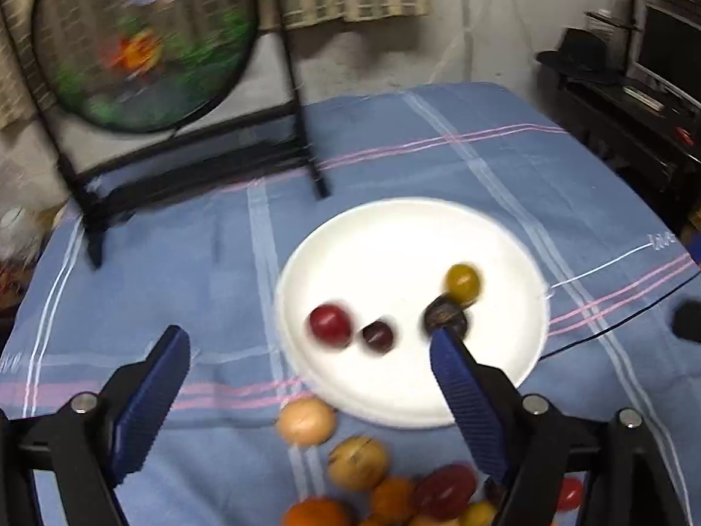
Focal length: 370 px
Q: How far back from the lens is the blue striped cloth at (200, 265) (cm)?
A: 42.1 centimetres
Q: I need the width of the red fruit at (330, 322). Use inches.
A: 1.6 inches
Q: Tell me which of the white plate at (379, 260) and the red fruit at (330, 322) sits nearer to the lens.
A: The red fruit
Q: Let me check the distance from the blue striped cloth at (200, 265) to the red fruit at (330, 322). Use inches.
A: 7.6 inches
